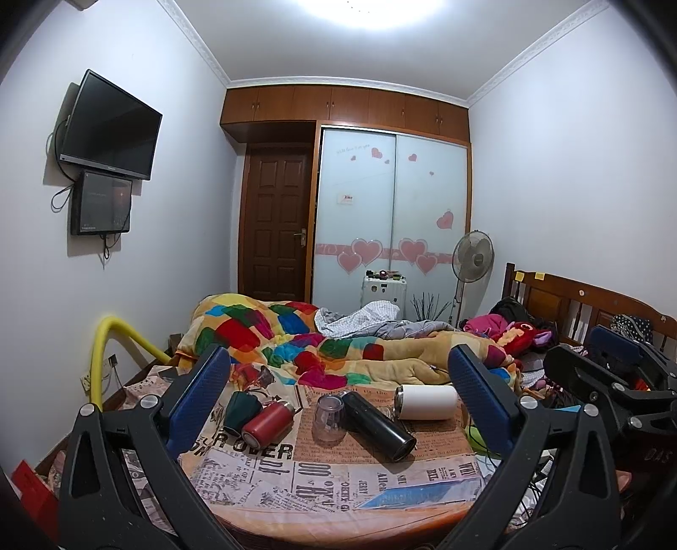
(1) At which pixel can you see the dark green cup, and how far away, in cm?
Solution: [241, 408], 45.2cm
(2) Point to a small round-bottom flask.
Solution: not in this picture
(3) Find the depth of the newsprint-patterned cloth seen at [271, 470]. Answer in cm.
Solution: 36.1
(4) From the camera, how far is the white tumbler? Answer in cm.
Solution: 48.8
(5) How far do you reckon point [134, 375] is from point [258, 161]? Answer in cm.
Solution: 261.9
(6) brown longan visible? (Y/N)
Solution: N
(7) Give a pixel on the red bottle, and its distance along the optical axis in cm.
Solution: [267, 423], 43.4cm
(8) Check which of point [156, 133] and point [289, 192] is farther from the camera.
Solution: point [289, 192]
